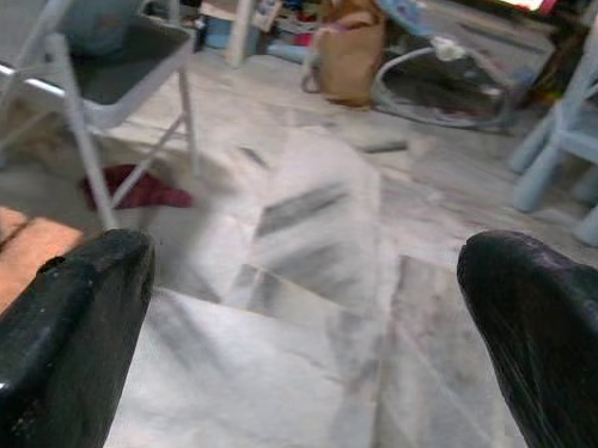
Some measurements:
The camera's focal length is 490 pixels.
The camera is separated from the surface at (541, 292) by 7.6 centimeters.
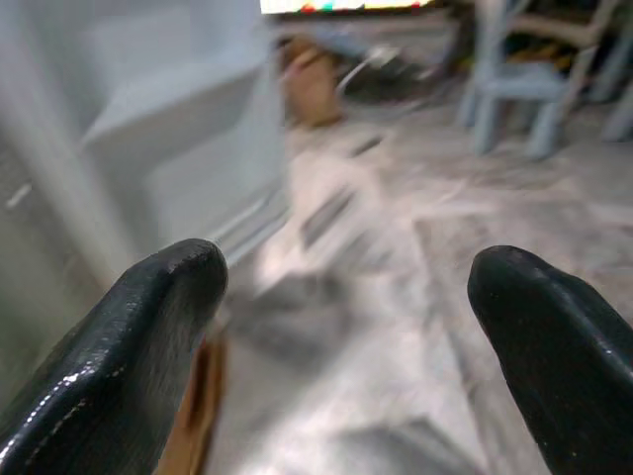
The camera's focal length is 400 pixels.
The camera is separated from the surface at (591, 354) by 6.4 centimeters.
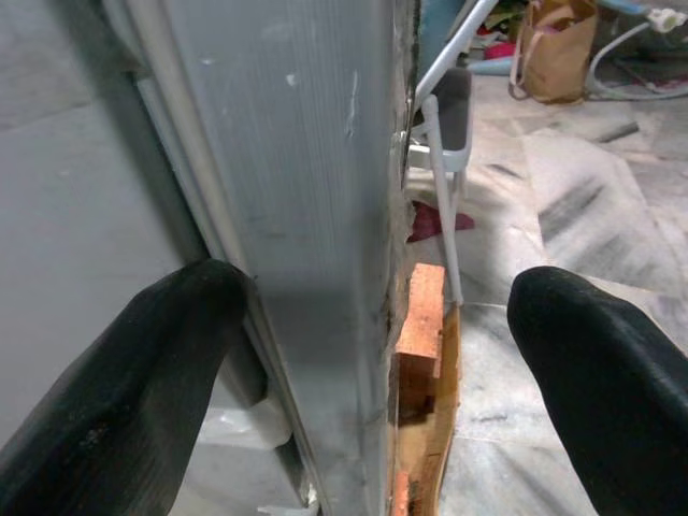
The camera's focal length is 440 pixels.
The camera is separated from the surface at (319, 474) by 18.9 centimeters.
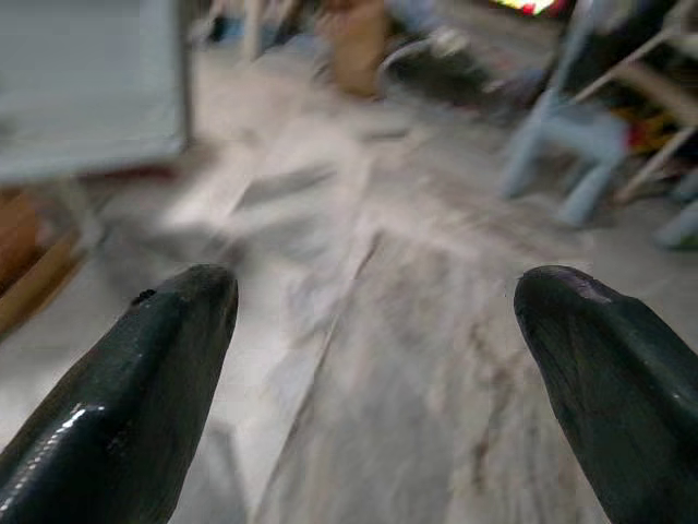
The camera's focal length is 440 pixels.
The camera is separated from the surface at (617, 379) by 6.7 centimeters.
